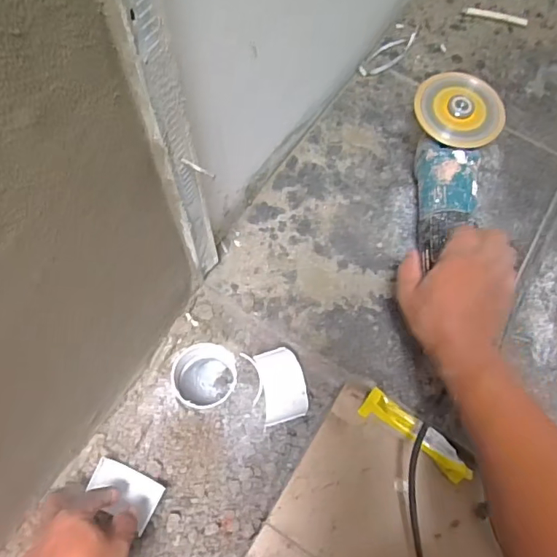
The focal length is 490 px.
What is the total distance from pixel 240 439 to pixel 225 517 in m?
0.082

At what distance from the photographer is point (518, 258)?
570 millimetres

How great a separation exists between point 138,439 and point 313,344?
226 mm

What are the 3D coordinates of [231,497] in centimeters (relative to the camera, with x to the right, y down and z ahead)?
(-5.0, 23.3, 52.5)

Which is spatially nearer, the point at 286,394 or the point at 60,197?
the point at 60,197

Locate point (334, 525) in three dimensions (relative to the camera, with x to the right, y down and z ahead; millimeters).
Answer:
(54, 239, 479)

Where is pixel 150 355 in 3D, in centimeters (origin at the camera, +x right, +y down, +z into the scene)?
(-14.8, 8.9, 57.2)

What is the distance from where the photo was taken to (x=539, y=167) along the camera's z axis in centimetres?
61.2

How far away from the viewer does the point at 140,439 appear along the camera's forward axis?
1.826 ft

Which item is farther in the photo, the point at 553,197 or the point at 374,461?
the point at 553,197

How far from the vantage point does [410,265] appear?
1.574 feet

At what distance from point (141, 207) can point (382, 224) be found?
0.307 meters

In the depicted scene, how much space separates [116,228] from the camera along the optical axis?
352mm

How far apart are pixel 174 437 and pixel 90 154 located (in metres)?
0.373

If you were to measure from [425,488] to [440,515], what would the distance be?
1.11 inches

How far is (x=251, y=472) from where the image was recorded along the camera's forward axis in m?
0.532

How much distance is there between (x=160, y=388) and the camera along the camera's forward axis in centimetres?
58.2

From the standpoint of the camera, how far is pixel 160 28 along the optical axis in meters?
0.257

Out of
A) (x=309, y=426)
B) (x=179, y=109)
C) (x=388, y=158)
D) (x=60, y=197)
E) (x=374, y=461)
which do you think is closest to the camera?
(x=60, y=197)

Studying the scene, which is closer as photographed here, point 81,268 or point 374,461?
point 81,268

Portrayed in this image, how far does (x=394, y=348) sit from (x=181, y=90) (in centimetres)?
34.2

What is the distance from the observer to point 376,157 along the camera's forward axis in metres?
0.614

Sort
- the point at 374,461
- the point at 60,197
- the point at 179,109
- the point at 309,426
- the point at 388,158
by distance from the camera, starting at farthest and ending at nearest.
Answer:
the point at 388,158 → the point at 309,426 → the point at 374,461 → the point at 179,109 → the point at 60,197
